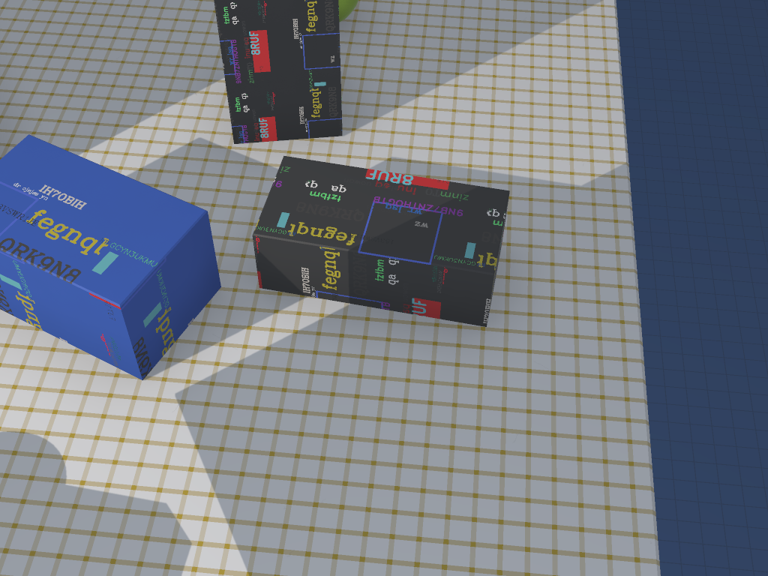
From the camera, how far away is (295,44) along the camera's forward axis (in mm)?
619

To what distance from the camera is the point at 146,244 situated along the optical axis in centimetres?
53.1

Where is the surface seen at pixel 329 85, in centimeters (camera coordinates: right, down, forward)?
(-3.4, -12.8, 64.6)

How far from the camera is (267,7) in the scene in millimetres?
596

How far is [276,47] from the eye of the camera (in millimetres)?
619

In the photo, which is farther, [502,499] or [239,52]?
[239,52]

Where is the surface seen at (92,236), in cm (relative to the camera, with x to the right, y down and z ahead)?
(-15.2, -2.7, 53.4)

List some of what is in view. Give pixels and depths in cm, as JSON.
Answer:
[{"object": "box", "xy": [100, 256], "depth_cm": 52.5}]

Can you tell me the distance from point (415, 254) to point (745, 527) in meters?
0.860

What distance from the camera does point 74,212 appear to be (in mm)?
544

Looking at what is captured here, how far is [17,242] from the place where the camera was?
1.740 ft

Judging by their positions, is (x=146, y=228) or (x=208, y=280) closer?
(x=146, y=228)

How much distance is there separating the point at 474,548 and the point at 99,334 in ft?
0.734

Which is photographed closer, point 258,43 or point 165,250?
point 165,250

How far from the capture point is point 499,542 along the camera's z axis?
1.634 ft

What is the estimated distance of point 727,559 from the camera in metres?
1.210

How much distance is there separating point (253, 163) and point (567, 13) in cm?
27.7

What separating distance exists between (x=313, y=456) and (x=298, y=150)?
230 mm
